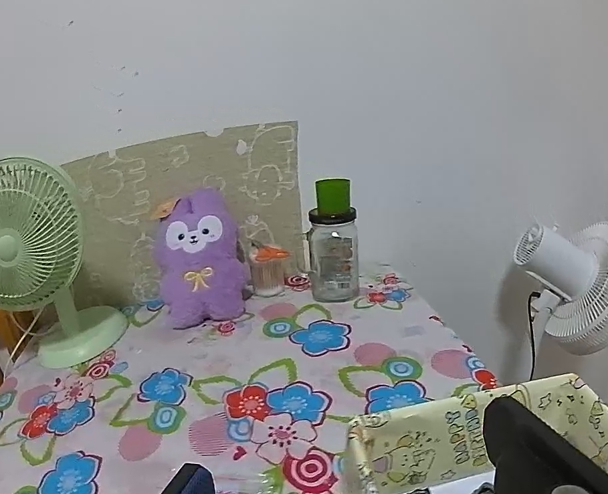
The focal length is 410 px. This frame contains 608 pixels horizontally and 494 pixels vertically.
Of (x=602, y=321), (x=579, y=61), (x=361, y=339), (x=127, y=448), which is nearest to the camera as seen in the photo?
(x=127, y=448)

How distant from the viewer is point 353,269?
0.627 meters

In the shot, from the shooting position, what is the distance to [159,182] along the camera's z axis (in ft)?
2.238

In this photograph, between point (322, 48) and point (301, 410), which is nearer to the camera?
point (301, 410)

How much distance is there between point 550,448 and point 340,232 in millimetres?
551

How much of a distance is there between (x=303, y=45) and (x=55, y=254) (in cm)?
49.3

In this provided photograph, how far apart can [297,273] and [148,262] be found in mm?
278

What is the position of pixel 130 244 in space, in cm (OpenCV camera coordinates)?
(-31.2, -2.0, 70.2)

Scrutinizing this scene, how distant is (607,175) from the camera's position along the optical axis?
805 mm

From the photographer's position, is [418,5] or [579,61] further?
[579,61]

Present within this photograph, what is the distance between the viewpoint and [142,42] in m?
0.603

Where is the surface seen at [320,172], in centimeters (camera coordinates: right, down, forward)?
(2.5, -13.4, 72.5)

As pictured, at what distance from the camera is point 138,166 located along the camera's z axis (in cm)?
66.8

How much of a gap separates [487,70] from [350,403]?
0.669 meters

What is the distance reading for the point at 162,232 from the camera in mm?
640

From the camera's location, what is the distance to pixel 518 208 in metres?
0.802

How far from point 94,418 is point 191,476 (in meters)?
0.417

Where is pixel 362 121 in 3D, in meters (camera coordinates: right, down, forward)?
(0.094, -0.227, 0.707)

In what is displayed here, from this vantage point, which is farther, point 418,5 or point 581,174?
point 581,174

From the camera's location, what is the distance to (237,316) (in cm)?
62.3

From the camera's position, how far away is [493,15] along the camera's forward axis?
26.13 inches

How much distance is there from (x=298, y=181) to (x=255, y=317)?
254 mm

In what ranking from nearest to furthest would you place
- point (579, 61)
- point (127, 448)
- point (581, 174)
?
1. point (127, 448)
2. point (579, 61)
3. point (581, 174)
